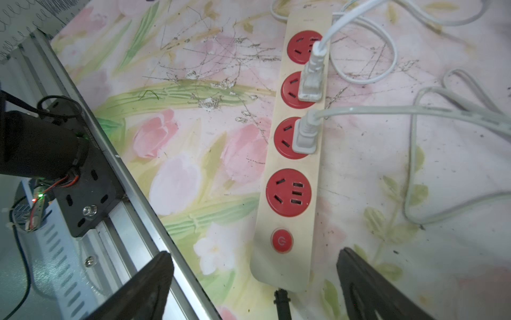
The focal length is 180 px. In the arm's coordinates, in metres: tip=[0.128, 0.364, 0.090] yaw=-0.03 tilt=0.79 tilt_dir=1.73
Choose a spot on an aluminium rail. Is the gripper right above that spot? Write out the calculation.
Aluminium rail: at (138, 222)
Where the gripper would land: (265, 245)
Offset right in the picture ≈ -0.151 m
Offset up in the picture ≈ 0.014 m
Picture right, in the arm's axes = (cos(yaw), sin(yaw)) = (cos(-0.03), sin(-0.03)) = (1.000, -0.030)
Picture up, in the arm's axes = (-sin(yaw), cos(yaw)) = (0.030, 1.000)
Move = offset right × picture right + offset up × picture up = -0.151 × (1.000, -0.030) + 0.014 × (0.030, 1.000) = (-0.151, 0.019) m
New position = tip + move = (0.128, 0.364) + (-0.151, 0.019) = (-0.023, 0.383) m
Distance to move = √((-0.151)² + 0.019²) = 0.152 m
Lined up (within 0.02 m)? 0.152 ≥ 0.02, so no
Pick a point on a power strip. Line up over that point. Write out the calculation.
Power strip: at (279, 265)
Where the gripper would land: (265, 245)
Offset right in the picture ≈ 0.010 m
Offset up in the picture ≈ -0.013 m
Picture right, in the arm's axes = (cos(yaw), sin(yaw)) = (cos(-0.03), sin(-0.03)) = (1.000, -0.030)
Picture up, in the arm's axes = (-sin(yaw), cos(yaw)) = (0.030, 1.000)
Move = offset right × picture right + offset up × picture up = 0.010 × (1.000, -0.030) + (-0.013) × (0.030, 1.000) = (0.010, -0.013) m
New position = tip + move = (0.128, 0.364) + (0.010, -0.013) = (0.138, 0.351) m
Distance to move = √(0.010² + (-0.013)²) = 0.016 m
Already lined up (within 0.02 m)? 0.016 < 0.02, so yes
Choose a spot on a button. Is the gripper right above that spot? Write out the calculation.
Button: at (282, 241)
Where the gripper would land: (265, 245)
Offset right in the picture ≈ 0.013 m
Offset up in the picture ≈ 0.003 m
Picture right, in the arm's axes = (cos(yaw), sin(yaw)) = (cos(-0.03), sin(-0.03)) = (1.000, -0.030)
Picture up, in the arm's axes = (-sin(yaw), cos(yaw)) = (0.030, 1.000)
Move = offset right × picture right + offset up × picture up = 0.013 × (1.000, -0.030) + 0.003 × (0.030, 1.000) = (0.013, 0.003) m
New position = tip + move = (0.128, 0.364) + (0.013, 0.003) = (0.141, 0.367) m
Distance to move = √(0.013² + 0.003²) = 0.013 m
Lined up (within 0.02 m)? 0.013 < 0.02, so yes
